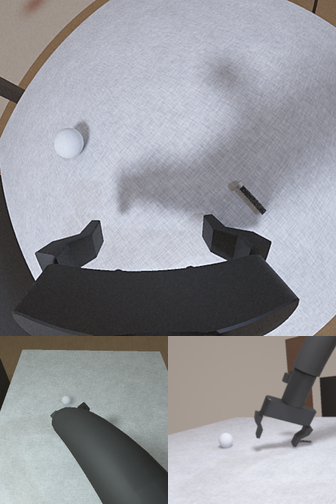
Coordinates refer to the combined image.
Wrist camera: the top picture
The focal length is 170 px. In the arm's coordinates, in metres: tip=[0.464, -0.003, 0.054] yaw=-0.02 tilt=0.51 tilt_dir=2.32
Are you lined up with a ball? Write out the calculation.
Ball: pixel (68, 142)
Where the gripper would land: (161, 226)
Gap right in the picture ~ -0.097 m
Gap up in the picture ~ 0.096 m
Picture right, in the arm's axes = (cos(yaw), sin(yaw)) = (cos(-0.02), sin(-0.02)) = (1.000, -0.020)
Picture up, in the arm's axes = (-sin(yaw), cos(yaw)) = (0.020, 1.000)
Move = gap right * picture right + gap up * picture up = -0.097 * (1.000, -0.020) + 0.096 * (0.020, 1.000) = (-0.095, 0.098) m
New position = tip + move = (0.464, -0.003) + (-0.095, 0.098) = (0.369, 0.095) m
Length of the move = sqrt((-0.095)**2 + 0.098**2) = 0.136 m
Lined up (within 0.02 m)? 0.136 >= 0.02, so no
